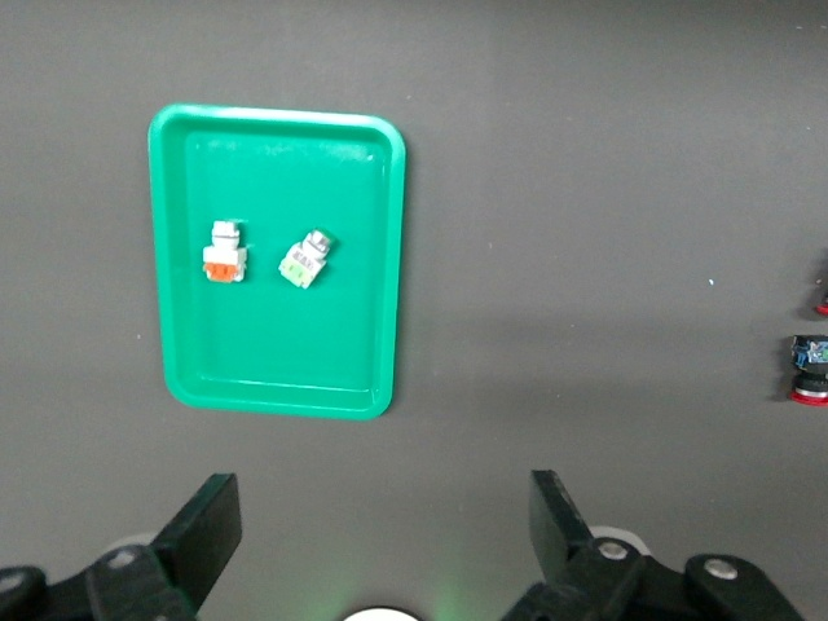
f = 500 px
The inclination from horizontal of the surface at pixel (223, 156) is 1°.
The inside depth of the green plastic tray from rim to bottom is 2.7 cm.
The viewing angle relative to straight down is 14°.
